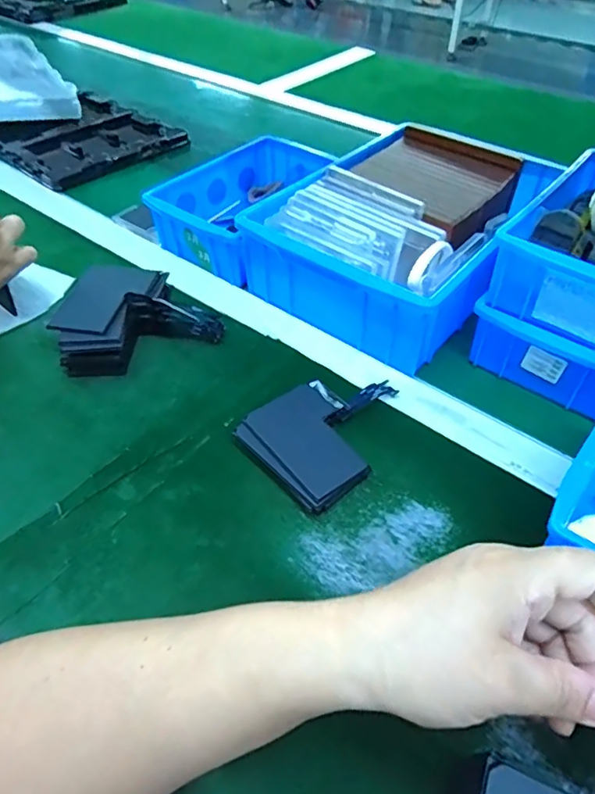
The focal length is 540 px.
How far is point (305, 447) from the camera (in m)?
0.389
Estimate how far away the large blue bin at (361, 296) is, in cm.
53.8
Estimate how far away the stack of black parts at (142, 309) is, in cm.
46.6
